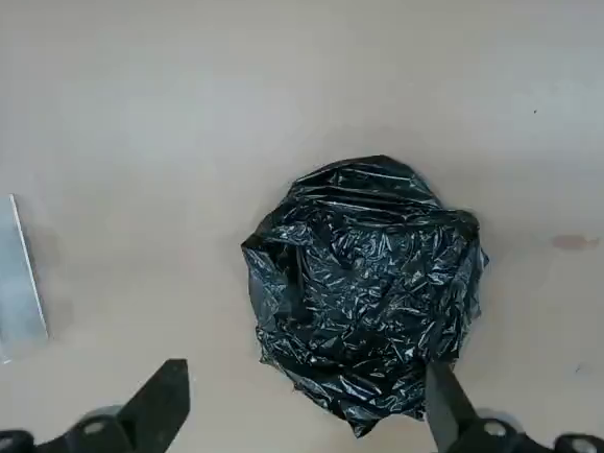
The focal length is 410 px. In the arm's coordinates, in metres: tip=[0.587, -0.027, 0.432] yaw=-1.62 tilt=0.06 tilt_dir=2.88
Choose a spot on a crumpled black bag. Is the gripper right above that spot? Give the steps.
Crumpled black bag: pixel (366, 283)
Where the gripper would land: (334, 217)
Offset right in the image ~ 0.047 m
Offset up in the image ~ -0.101 m
Image right, in the arm's axes = (cos(yaw), sin(yaw)) = (cos(-1.62), sin(-1.62)) = (-0.049, -0.999)
Image up, in the arm's axes = (-sin(yaw), cos(yaw)) = (0.999, -0.049)
Move = offset right * image right + offset up * image up = 0.047 * (-0.049, -0.999) + (-0.101) * (0.999, -0.049) = (-0.103, -0.042) m
Target = tip + move = (0.587, -0.027) + (-0.103, -0.042) = (0.484, -0.069) m
Distance to move = sqrt((-0.103)**2 + (-0.042)**2) = 0.111 m
Lined up (within 0.02 m)? 0.111 >= 0.02, so no
